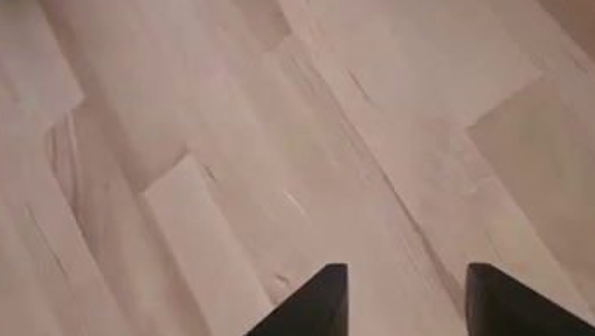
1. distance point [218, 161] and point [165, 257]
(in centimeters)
Around 7 cm
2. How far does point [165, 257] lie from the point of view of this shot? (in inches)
Around 14 in
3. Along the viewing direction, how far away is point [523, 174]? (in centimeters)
Around 27 cm
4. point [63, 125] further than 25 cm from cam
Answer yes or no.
Yes
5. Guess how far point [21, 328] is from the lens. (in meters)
Around 0.38 m
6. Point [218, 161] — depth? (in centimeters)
Around 34 cm
